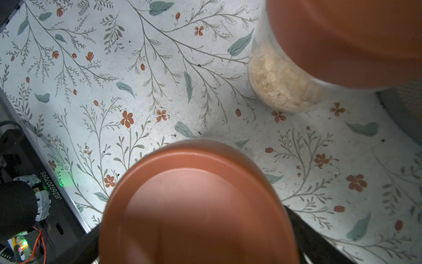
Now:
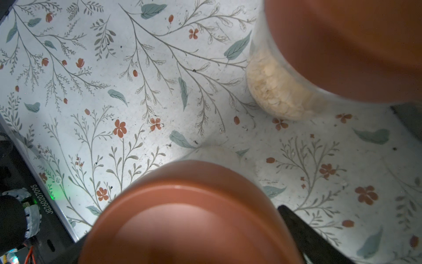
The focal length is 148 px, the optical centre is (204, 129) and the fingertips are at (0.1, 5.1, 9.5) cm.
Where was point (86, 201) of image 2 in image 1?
[93, 187]
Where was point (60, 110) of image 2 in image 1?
[69, 101]
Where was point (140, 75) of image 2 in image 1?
[148, 69]
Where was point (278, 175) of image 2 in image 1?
[276, 164]
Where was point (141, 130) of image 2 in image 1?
[148, 121]
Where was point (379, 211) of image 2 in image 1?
[368, 198]
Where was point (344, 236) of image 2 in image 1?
[336, 220]
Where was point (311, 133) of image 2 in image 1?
[307, 126]
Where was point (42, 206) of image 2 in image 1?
[52, 192]
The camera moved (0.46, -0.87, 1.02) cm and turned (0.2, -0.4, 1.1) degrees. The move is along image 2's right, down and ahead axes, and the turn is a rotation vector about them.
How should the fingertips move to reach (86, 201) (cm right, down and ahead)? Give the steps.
In image 1: (93, 187)
Lens distortion: small, but non-square pixels can throw off triangulation
Estimated depth ≈ 17.9 cm
Right of the camera ≈ -14.3 cm
Down from the camera ≈ 8.1 cm
From the fingertips = (right, down, depth) - fingertips = (-14.3, 8.1, 17.9) - (0.1, 5.1, 9.5) = (-14.4, 3.0, 8.4) cm
Would the fingertips close on that exact spot? no
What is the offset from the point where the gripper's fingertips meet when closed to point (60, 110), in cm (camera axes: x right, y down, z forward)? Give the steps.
In image 1: (69, 101)
Lens distortion: small, but non-square pixels can throw off triangulation
Estimated depth ≈ 18.9 cm
Right of the camera ≈ -18.4 cm
Down from the camera ≈ -2.2 cm
From the fingertips = (right, down, depth) - fingertips = (-18.4, -2.2, 18.9) - (0.1, 5.1, 9.5) = (-18.5, -7.3, 9.4) cm
Would the fingertips close on that exact spot? no
